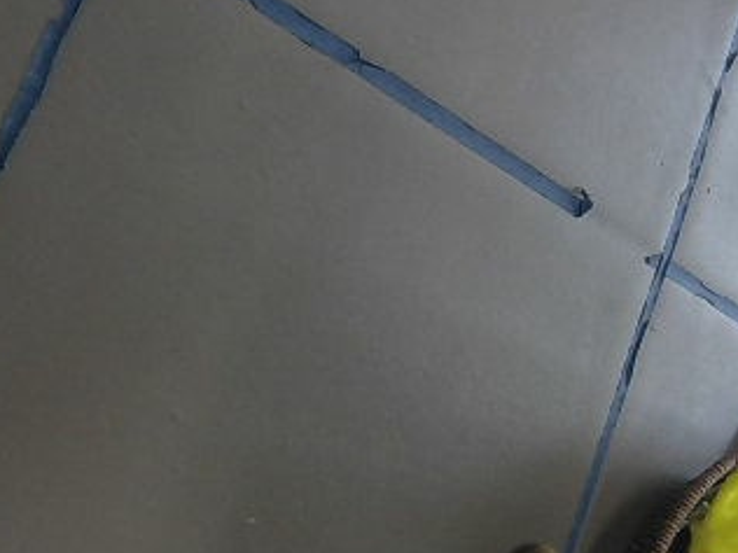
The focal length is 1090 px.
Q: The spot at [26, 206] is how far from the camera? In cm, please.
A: 37.8 cm
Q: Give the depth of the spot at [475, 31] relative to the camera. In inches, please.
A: 19.9 in
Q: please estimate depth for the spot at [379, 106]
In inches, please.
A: 18.7 in
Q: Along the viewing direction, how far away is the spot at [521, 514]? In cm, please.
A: 58.8 cm
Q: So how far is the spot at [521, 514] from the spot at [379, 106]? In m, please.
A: 0.245 m
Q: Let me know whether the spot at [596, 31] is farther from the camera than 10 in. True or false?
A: True
